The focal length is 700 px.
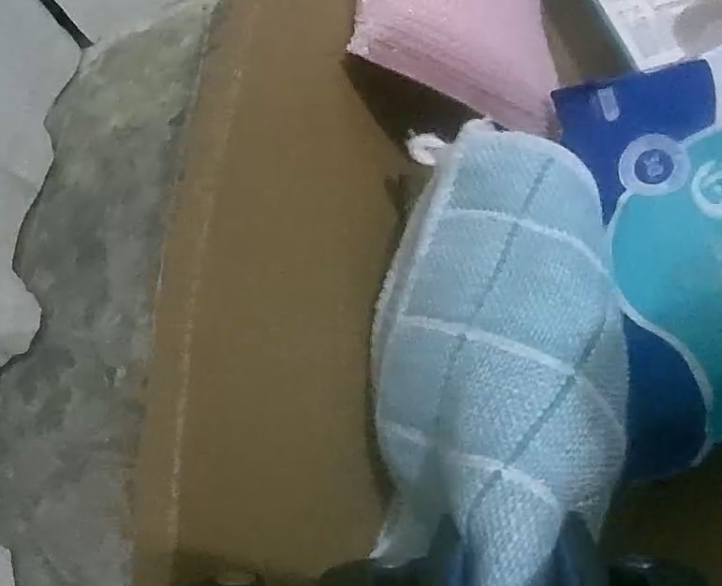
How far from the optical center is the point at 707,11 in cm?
22.4

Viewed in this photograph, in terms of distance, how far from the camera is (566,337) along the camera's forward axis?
0.135 m

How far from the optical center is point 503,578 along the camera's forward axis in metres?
0.110

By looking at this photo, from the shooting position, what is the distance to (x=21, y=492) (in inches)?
34.12

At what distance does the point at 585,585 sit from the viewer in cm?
9.3

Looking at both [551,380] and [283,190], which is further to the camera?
[283,190]

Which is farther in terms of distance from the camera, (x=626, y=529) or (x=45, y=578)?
(x=45, y=578)

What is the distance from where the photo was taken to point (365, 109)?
0.716 feet

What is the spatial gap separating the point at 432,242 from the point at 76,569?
2.651 feet

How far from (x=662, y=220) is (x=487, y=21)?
10.8 cm

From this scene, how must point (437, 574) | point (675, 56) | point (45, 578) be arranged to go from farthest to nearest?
point (45, 578)
point (675, 56)
point (437, 574)

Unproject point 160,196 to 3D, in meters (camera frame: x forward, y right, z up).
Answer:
(0.986, -0.294, 0.142)

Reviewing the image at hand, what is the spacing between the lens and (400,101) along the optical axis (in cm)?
23.8

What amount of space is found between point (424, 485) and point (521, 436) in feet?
0.076

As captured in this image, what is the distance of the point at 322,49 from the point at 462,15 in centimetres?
5.8

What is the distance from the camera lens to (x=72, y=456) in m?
0.850

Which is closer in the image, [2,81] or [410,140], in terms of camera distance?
[410,140]

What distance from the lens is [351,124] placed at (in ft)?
0.687

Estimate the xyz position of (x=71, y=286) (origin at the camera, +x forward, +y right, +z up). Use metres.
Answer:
(0.988, -0.435, 0.018)

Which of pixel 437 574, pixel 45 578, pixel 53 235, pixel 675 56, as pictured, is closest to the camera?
pixel 437 574

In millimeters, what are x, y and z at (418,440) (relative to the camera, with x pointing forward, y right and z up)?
(141, 11, -30)

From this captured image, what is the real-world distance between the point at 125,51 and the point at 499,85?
117.5 cm

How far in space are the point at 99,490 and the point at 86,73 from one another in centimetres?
81.8
